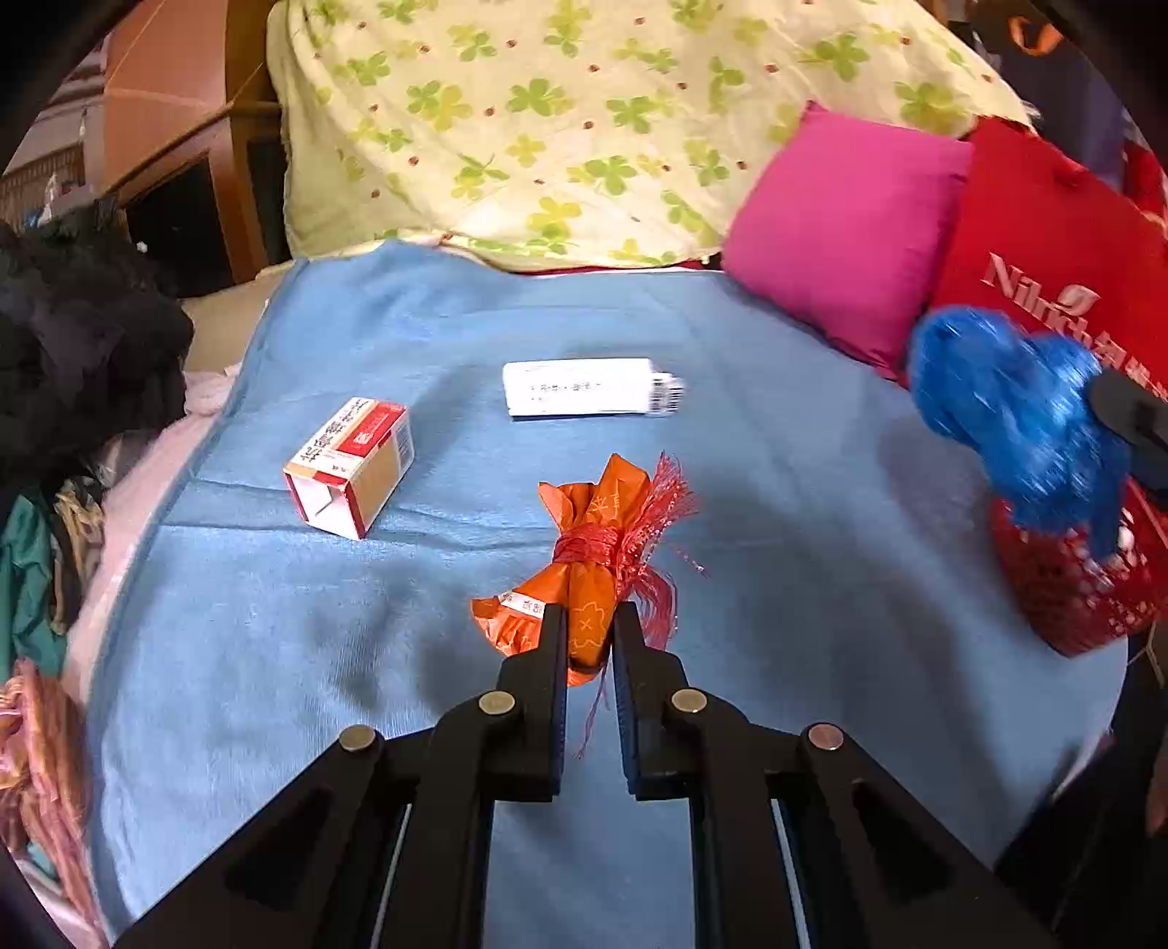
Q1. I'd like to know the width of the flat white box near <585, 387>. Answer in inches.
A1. Around 1.7 in

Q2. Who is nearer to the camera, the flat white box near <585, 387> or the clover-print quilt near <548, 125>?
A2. The flat white box

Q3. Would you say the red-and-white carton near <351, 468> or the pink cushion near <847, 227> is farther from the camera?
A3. The pink cushion

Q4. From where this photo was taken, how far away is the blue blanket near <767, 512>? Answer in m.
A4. Around 0.255 m

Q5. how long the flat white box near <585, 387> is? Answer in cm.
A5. Around 12.5 cm

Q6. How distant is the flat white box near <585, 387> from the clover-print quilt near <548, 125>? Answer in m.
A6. Around 0.728 m

